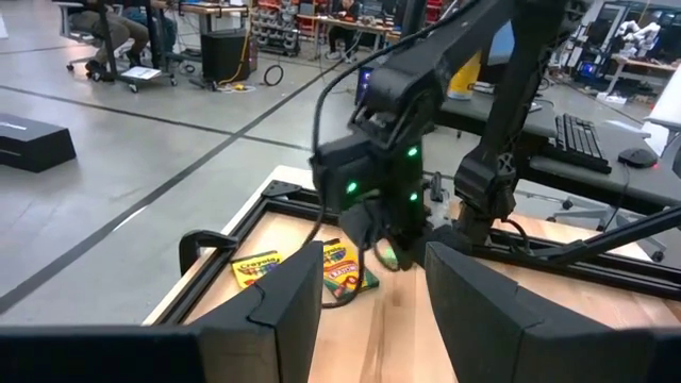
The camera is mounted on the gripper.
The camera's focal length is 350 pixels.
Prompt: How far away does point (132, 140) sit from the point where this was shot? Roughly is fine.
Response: Approximately 264cm

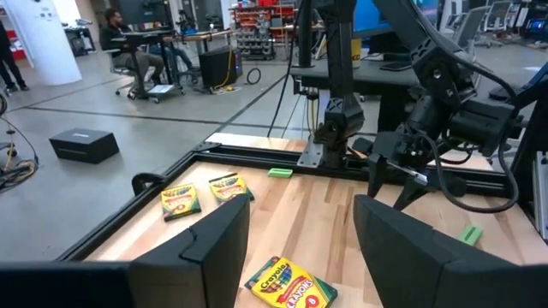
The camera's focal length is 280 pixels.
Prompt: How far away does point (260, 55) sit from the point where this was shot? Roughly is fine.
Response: Approximately 604cm

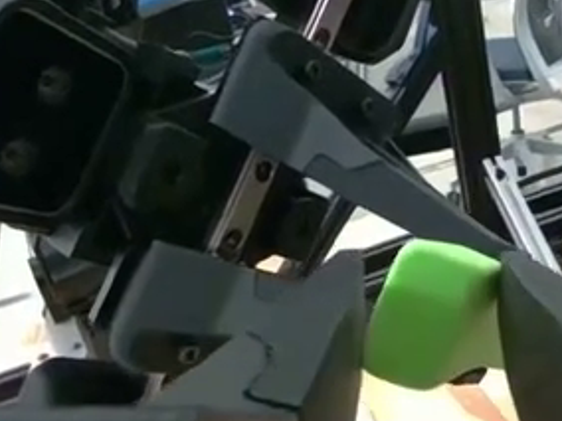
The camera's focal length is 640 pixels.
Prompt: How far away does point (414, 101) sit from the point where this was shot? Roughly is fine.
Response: Approximately 54cm

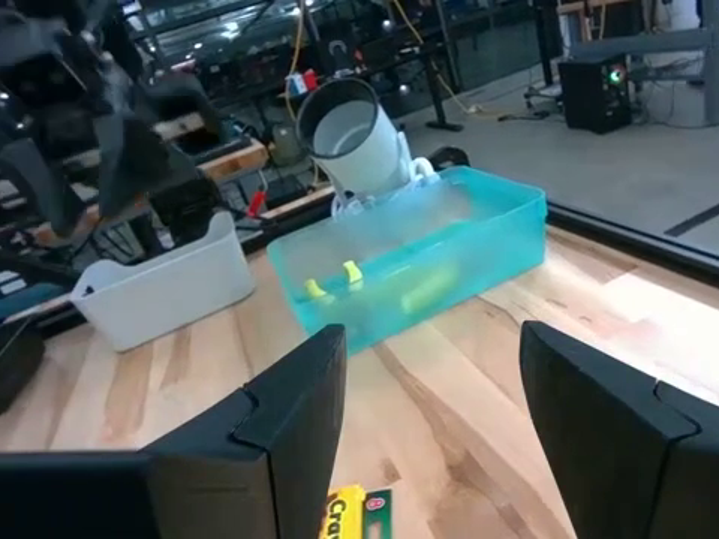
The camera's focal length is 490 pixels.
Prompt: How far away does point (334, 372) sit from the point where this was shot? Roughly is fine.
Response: Approximately 9cm

